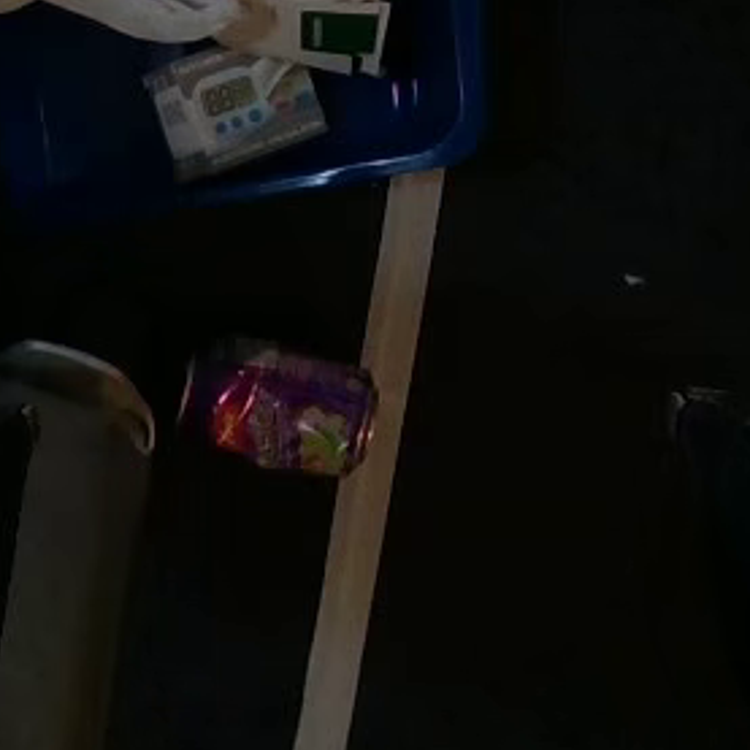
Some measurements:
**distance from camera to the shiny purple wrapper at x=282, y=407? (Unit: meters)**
0.584

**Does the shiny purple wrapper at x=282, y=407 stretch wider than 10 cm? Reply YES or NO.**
NO

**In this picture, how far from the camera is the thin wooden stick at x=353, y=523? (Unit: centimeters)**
63.8

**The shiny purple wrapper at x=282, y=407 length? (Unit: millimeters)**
103

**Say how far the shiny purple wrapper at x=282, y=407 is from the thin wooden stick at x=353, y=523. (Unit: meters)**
0.105

